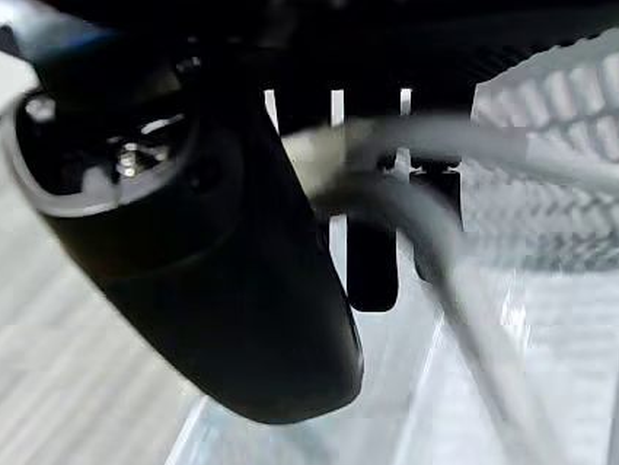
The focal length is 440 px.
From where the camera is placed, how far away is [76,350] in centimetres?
86.8

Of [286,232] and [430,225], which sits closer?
[286,232]

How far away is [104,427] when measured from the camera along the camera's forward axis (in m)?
0.738

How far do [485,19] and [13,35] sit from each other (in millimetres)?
60

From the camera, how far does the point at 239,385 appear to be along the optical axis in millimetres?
82

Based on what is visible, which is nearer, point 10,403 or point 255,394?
point 255,394

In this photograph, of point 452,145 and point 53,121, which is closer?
point 53,121

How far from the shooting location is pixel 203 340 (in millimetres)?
74

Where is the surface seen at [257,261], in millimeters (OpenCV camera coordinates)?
(-8, 4, 68)

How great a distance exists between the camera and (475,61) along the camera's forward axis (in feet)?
0.217

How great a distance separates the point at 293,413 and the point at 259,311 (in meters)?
0.029

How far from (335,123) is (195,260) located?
1.99 inches

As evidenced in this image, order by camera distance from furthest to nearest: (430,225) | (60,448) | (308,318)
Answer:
(60,448), (430,225), (308,318)

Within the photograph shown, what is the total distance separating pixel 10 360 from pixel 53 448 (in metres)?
0.261

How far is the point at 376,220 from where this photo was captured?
10.2 centimetres

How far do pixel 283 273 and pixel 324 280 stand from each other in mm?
12

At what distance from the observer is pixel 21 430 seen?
2.636 feet

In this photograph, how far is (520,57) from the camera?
0.206 ft

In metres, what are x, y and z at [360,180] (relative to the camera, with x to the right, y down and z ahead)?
(0.011, -0.012, 0.096)

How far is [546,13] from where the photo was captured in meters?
0.054

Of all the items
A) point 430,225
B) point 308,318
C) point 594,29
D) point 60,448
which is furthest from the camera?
point 60,448

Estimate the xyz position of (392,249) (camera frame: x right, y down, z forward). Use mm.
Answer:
(21, 4, 111)
